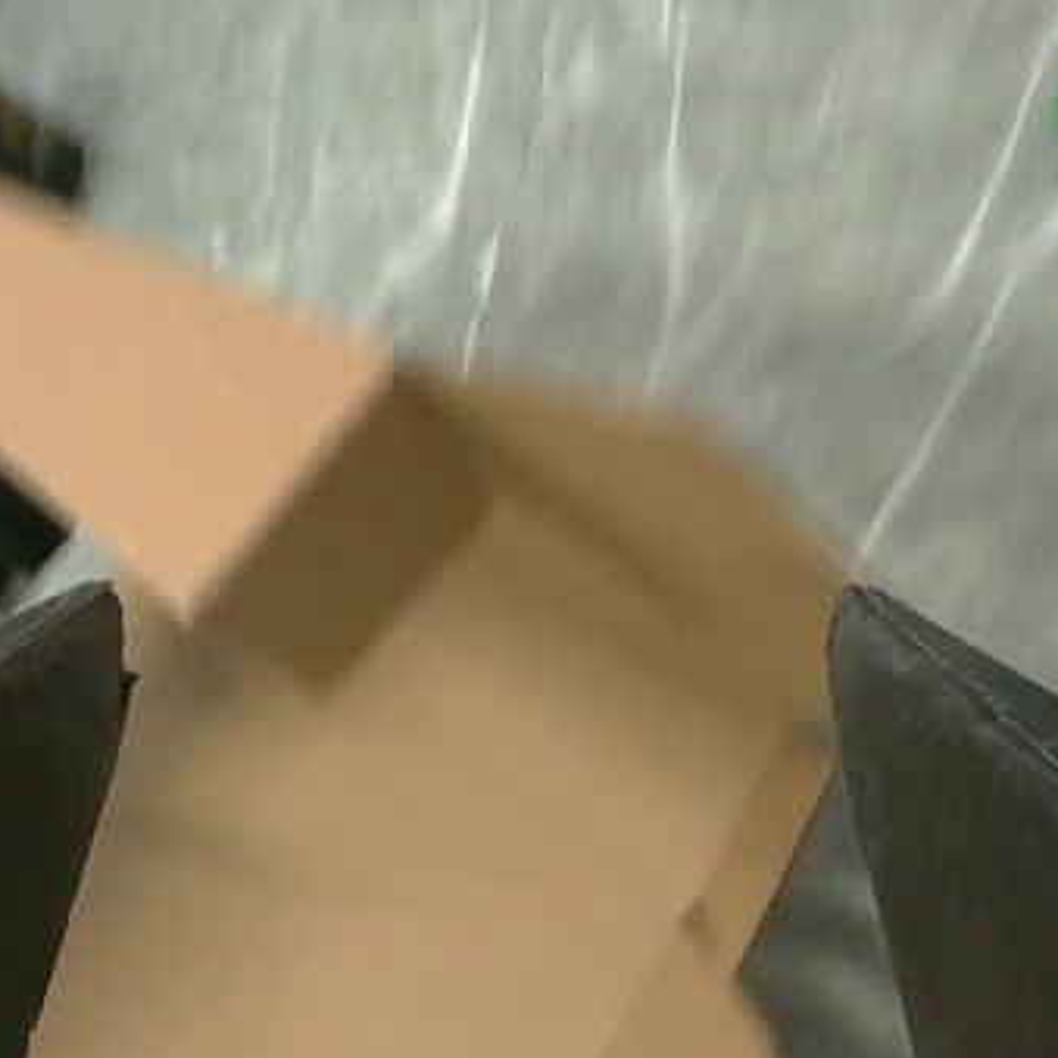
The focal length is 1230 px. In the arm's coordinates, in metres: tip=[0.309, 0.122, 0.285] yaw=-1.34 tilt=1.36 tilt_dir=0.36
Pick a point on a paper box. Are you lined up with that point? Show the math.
Paper box: at (475, 766)
Spot straight below the gripper: (981, 869)
Error right in the picture ≈ -0.158 m
Error up in the picture ≈ 0.040 m
Picture right, in the arm's axes = (cos(yaw), sin(yaw)) = (cos(-1.34), sin(-1.34)) = (0.229, -0.973)
Picture up, in the arm's axes = (-sin(yaw), cos(yaw)) = (0.973, 0.229)
Move = error right · picture right + error up · picture up = -0.158 · (0.229, -0.973) + 0.040 · (0.973, 0.229) = (0.003, 0.163) m
Target = tip + move = (0.309, 0.122) + (0.003, 0.163) = (0.312, 0.285) m
Length of the move = √(0.003² + 0.163²) = 0.163 m
Lined up (within 0.02 m)? 0.163 ≥ 0.02, so no
